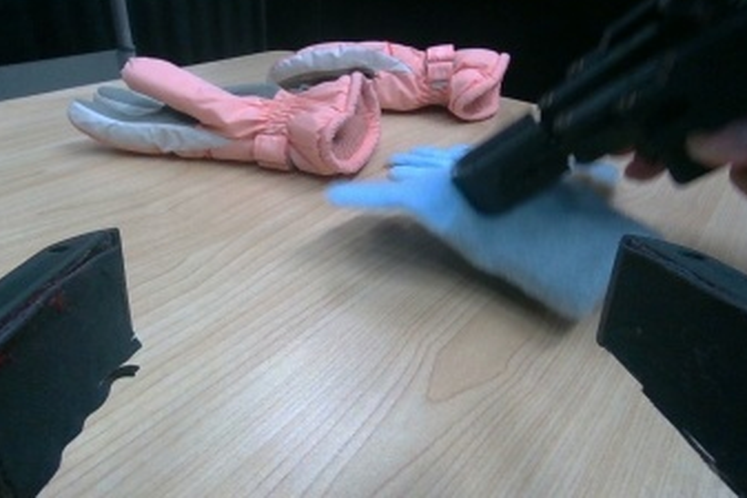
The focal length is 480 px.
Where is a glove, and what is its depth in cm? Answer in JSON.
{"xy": [442, 76], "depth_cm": 40.0}
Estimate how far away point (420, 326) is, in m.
0.194
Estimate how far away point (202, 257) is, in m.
0.233
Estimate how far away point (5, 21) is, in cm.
135.8
